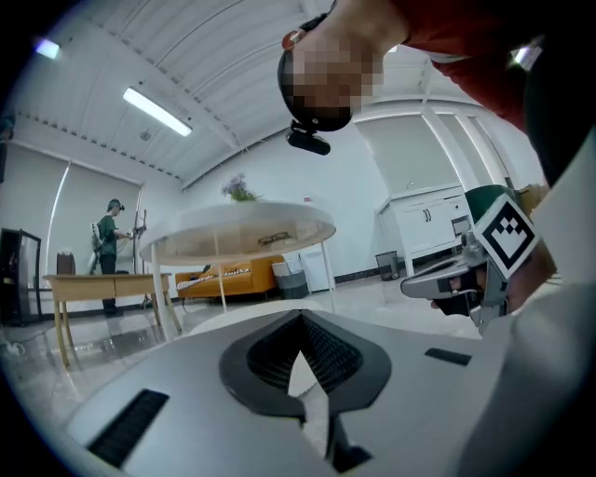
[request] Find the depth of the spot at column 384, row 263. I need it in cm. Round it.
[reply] approx. 132 centimetres
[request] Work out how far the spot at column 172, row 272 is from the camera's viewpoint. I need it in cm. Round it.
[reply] approx. 237 centimetres
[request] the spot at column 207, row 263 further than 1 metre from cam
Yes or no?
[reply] no
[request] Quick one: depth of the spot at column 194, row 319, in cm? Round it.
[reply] approx. 111 centimetres
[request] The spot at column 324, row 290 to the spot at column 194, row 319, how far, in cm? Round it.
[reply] approx. 142 centimetres
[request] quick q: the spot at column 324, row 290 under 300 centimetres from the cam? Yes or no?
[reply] yes
